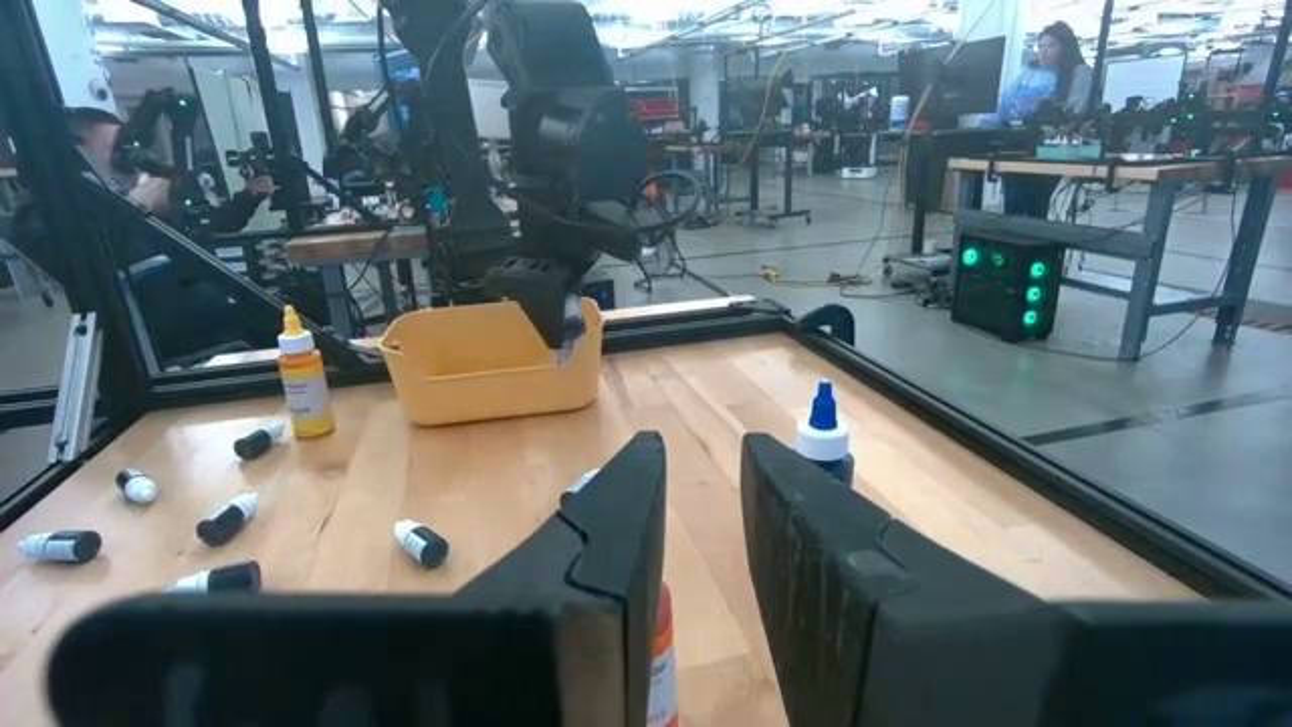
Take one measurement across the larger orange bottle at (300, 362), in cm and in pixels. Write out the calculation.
Real size ≈ 11.7 cm
Edges: (289, 305), (314, 434)
Apparent size = √((314 − 289)² + (434 − 305)²) = 131 px
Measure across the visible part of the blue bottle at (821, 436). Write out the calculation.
Real size ≈ 2.7 cm
Edges: (796, 442), (846, 431)
Apparent size = √((846 − 796)² + (442 − 431)²) = 51 px
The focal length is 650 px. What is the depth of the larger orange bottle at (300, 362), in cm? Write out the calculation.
Distance = focal length × real size / apparent size = 650 × 11.7 / 131 = 58.1 cm
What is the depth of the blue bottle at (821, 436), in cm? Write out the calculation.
Distance = focal length × real size / apparent size = 650 × 2.7 / 51 = 34.4 cm
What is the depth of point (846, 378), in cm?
66.7
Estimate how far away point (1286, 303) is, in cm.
335.1
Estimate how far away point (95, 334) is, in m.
0.635
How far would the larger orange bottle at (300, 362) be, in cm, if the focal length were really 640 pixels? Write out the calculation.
Distance = focal length × real size / apparent size = 640 × 11.7 / 131 = 57.2 cm
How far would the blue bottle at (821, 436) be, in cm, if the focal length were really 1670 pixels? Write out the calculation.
Distance = focal length × real size / apparent size = 1670 × 2.7 / 51 = 88.4 cm
